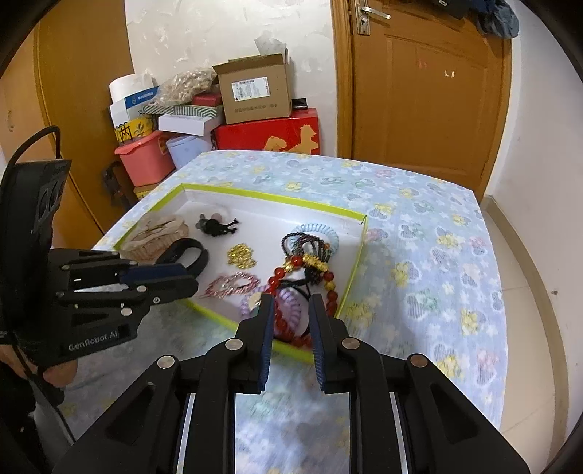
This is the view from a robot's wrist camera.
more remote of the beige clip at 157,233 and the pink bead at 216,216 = pink bead
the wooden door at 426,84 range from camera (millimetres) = 619
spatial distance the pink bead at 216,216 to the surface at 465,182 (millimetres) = 1278
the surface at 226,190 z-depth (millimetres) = 285
